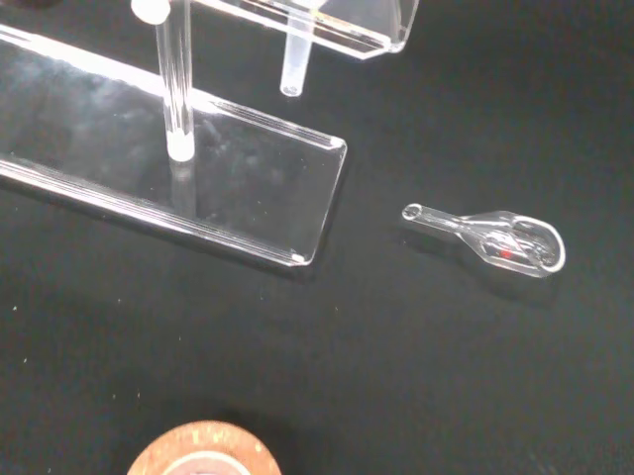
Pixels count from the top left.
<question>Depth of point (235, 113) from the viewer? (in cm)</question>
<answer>41 centimetres</answer>
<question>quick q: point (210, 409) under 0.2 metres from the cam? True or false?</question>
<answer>False</answer>
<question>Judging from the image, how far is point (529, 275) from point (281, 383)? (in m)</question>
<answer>0.18 metres</answer>
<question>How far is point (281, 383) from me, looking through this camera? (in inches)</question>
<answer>14 inches</answer>
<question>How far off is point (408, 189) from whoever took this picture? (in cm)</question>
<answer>41 centimetres</answer>
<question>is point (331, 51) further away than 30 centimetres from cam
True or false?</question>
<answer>True</answer>
